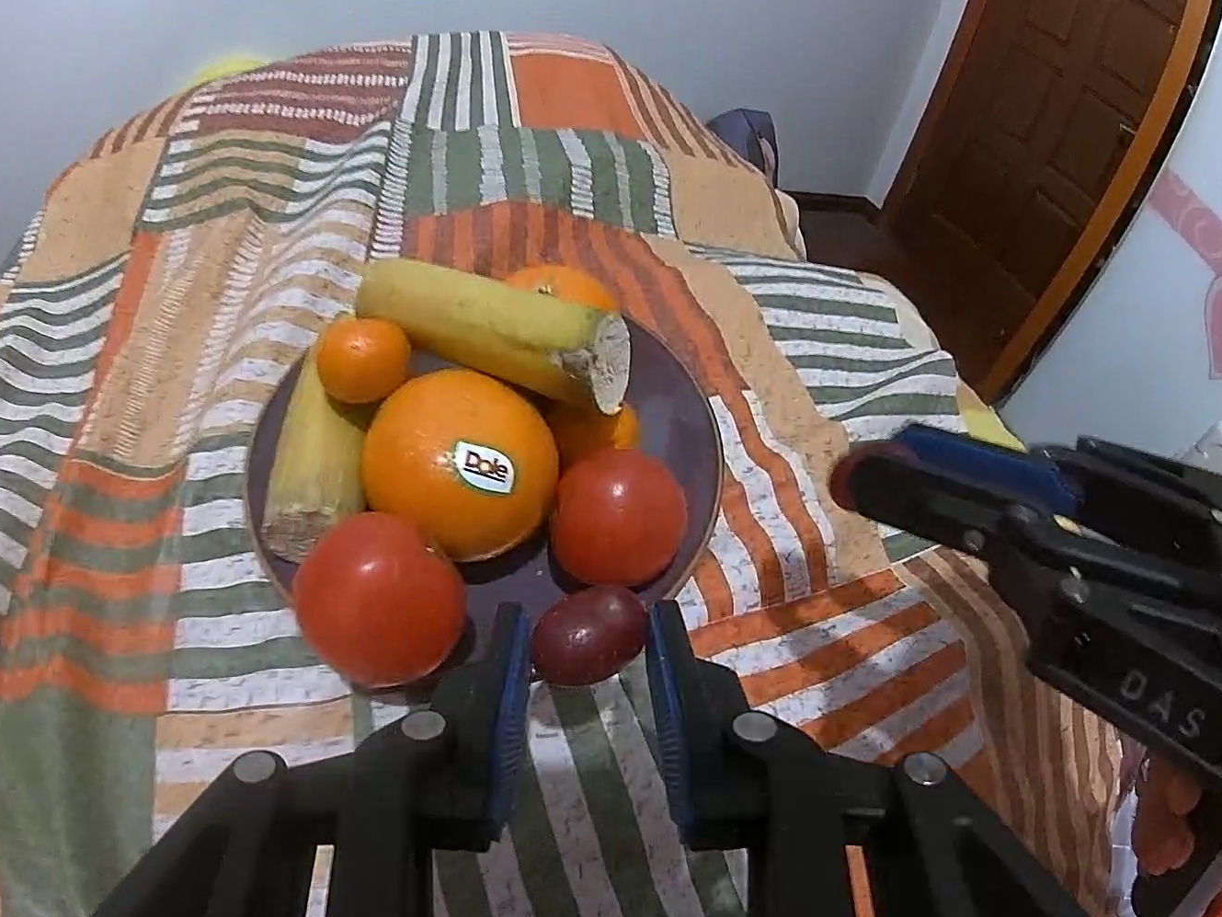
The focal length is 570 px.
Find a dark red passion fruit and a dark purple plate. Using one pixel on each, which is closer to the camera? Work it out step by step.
Dark red passion fruit: at (588, 633), depth ≈ 12.9 cm
Dark purple plate: at (682, 396), depth ≈ 24.4 cm
Compare the depths: 12.9 < 24.4
Closer to the camera: dark red passion fruit
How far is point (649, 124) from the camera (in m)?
0.465
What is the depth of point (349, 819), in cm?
5.5
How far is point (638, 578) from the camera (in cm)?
18.5
